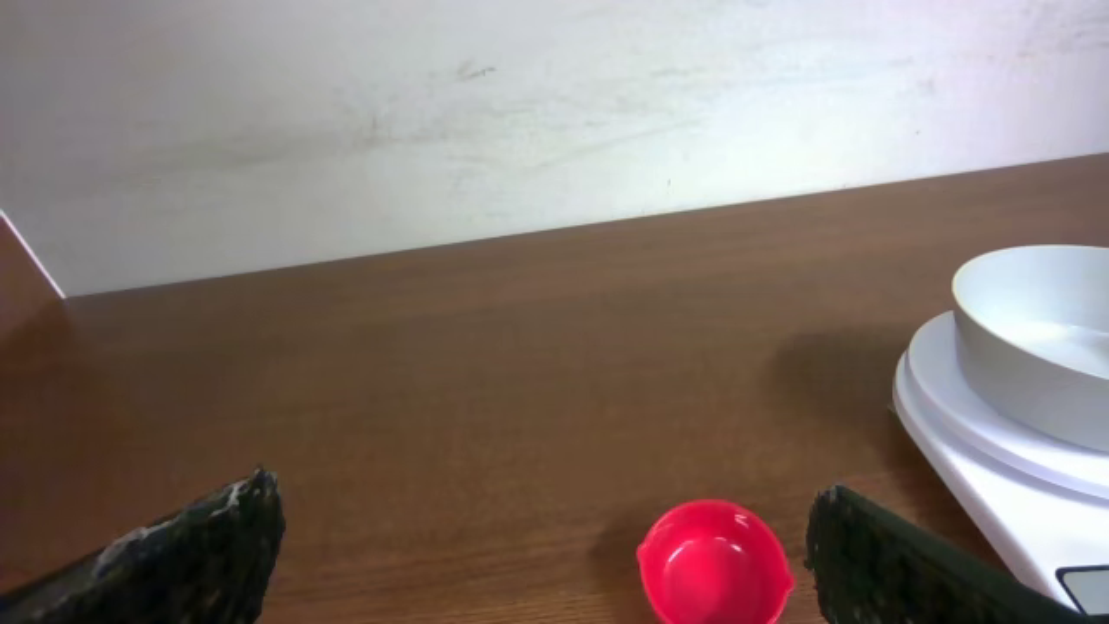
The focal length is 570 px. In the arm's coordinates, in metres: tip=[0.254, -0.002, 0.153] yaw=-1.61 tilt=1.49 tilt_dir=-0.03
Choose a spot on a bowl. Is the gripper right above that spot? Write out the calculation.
Bowl: pixel (1030, 288)
Going straight down, the gripper lands: below the image
Error right in the image ~ 0.242 m
Error up in the image ~ 0.200 m
Image right, in the arm's axes = (cos(yaw), sin(yaw)) = (cos(-1.61), sin(-1.61)) = (-0.039, -0.999)
Image up, in the arm's axes = (-sin(yaw), cos(yaw)) = (0.999, -0.039)
Move = error right * image right + error up * image up = 0.242 * (-0.039, -0.999) + 0.200 * (0.999, -0.039) = (0.190, -0.250) m
New position = tip + move = (0.254, -0.002) + (0.190, -0.250) = (0.444, -0.252) m
Distance to move = sqrt(0.190**2 + (-0.250)**2) = 0.314 m
Lined up (within 0.02 m)? 0.314 >= 0.02, so no
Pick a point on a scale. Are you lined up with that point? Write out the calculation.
Scale: pixel (1026, 479)
Going straight down, the gripper lands: below the image
Error right in the image ~ 0.191 m
Error up in the image ~ 0.111 m
Image right, in the arm's axes = (cos(yaw), sin(yaw)) = (cos(-1.61), sin(-1.61)) = (-0.039, -0.999)
Image up, in the arm's axes = (-sin(yaw), cos(yaw)) = (0.999, -0.039)
Move = error right * image right + error up * image up = 0.191 * (-0.039, -0.999) + 0.111 * (0.999, -0.039) = (0.103, -0.195) m
New position = tip + move = (0.254, -0.002) + (0.103, -0.195) = (0.357, -0.197) m
Distance to move = sqrt(0.103**2 + (-0.195)**2) = 0.221 m
Lined up (within 0.02 m)? 0.221 >= 0.02, so no
